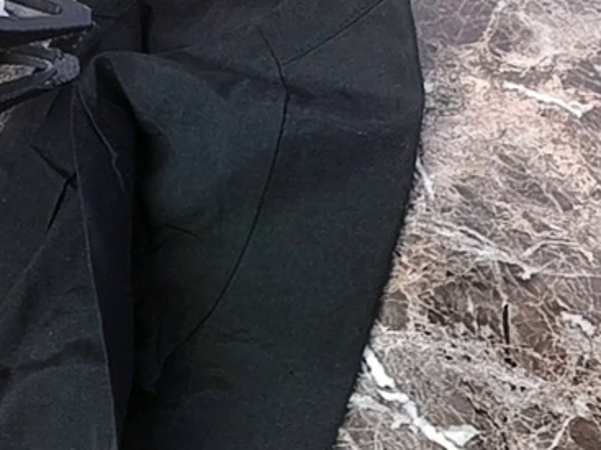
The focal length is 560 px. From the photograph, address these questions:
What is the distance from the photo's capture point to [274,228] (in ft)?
0.837

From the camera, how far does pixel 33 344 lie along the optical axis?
0.262 m

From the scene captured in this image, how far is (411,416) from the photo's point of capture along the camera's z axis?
0.216 m

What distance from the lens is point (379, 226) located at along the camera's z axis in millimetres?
247

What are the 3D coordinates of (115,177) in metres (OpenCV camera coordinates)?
(-0.084, -0.023, 0.248)

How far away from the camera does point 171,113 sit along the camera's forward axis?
0.266 m

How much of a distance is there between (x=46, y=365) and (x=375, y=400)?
0.534 feet

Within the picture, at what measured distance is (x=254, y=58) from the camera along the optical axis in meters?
0.285

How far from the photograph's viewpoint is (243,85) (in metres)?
0.274

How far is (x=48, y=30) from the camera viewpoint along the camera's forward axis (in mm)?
221

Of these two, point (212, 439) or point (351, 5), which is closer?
point (212, 439)

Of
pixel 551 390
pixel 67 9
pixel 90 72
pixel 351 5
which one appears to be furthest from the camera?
pixel 351 5

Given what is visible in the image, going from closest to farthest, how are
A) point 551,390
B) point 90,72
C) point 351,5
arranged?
point 551,390 → point 90,72 → point 351,5

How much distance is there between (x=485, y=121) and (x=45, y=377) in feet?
0.825

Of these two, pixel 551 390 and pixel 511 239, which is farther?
pixel 511 239

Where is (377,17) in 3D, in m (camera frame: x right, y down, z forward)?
(0.040, -0.107, 0.274)

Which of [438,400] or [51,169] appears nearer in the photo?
[438,400]

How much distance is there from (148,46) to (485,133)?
0.201 m

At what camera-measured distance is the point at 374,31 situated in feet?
0.890

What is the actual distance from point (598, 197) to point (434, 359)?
0.349 ft

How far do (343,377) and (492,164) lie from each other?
119 millimetres

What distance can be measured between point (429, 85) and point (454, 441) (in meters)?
0.171

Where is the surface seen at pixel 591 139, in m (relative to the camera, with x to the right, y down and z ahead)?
(0.139, -0.043, 0.244)
